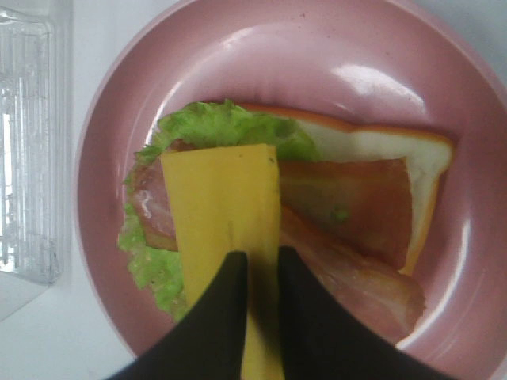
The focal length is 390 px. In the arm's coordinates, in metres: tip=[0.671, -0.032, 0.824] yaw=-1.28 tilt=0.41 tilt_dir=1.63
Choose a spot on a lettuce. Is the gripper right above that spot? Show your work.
Lettuce: at (203, 124)
Where the gripper would land: (254, 278)
Offset right in the image ≈ -0.048 m
Offset up in the image ≈ 0.036 m
Image right, in the arm's axes = (cos(yaw), sin(yaw)) = (cos(-1.28), sin(-1.28)) = (0.287, -0.958)
Image up, in the arm's axes = (-sin(yaw), cos(yaw)) = (0.958, 0.287)
Move = offset right × image right + offset up × image up = -0.048 × (0.287, -0.958) + 0.036 × (0.958, 0.287) = (0.021, 0.056) m
Goal = tip + move = (0.671, -0.032) + (0.021, 0.056) = (0.692, 0.024) m
Length of the move = √(0.021² + 0.056²) = 0.060 m
Lined up (within 0.02 m)? 0.060 ≥ 0.02, so no
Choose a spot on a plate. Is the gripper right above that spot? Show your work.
Plate: at (365, 61)
Where the gripper would land: (254, 278)
Offset right in the image ≈ 0.018 m
Offset up in the image ≈ 0.064 m
Image right, in the arm's axes = (cos(yaw), sin(yaw)) = (cos(-1.28), sin(-1.28)) = (0.287, -0.958)
Image up, in the arm's axes = (-sin(yaw), cos(yaw)) = (0.958, 0.287)
Move = offset right × image right + offset up × image up = 0.018 × (0.287, -0.958) + 0.064 × (0.958, 0.287) = (0.066, 0.001) m
Goal = tip + move = (0.671, -0.032) + (0.066, 0.001) = (0.737, -0.031) m
Length of the move = √(0.066² + 0.001²) = 0.066 m
Lined up (within 0.02 m)? 0.066 ≥ 0.02, so no
